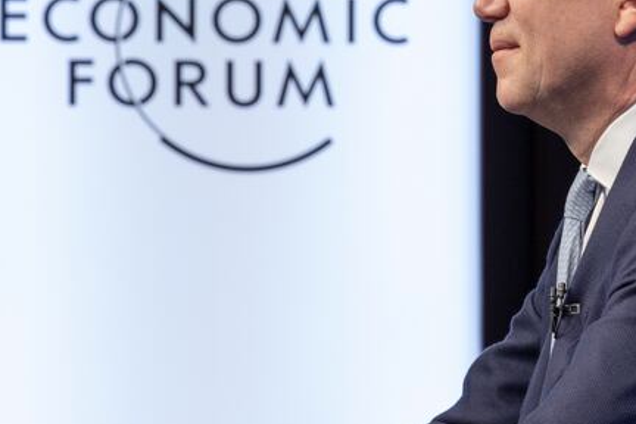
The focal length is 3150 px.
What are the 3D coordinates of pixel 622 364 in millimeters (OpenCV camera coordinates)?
(272, 136, 2816)

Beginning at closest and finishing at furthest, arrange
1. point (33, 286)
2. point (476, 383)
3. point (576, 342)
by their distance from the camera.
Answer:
point (576, 342), point (476, 383), point (33, 286)

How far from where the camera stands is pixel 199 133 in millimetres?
9060

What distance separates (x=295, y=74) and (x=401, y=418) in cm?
104

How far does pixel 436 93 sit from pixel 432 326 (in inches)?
26.7

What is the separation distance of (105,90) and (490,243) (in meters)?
1.19

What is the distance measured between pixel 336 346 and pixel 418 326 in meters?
0.25

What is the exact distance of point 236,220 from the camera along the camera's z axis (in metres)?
9.08

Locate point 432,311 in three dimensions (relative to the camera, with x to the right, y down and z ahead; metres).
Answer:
(0.33, 0.29, 9.13)

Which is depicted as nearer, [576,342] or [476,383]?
[576,342]

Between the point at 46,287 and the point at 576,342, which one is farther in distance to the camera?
the point at 46,287

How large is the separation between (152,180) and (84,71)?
1.21 ft

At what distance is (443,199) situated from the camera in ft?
30.0

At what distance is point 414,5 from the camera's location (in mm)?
9176

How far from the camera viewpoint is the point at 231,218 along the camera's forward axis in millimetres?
9078

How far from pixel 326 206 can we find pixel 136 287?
23.6 inches

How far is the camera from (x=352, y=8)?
9156mm

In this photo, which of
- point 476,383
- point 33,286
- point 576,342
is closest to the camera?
point 576,342

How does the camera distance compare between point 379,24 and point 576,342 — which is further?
point 379,24

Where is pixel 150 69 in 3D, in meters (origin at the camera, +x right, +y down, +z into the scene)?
(-0.48, -0.41, 9.01)

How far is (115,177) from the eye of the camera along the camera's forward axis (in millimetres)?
9020

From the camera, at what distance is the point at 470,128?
30.1 ft

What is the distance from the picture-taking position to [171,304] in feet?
29.7
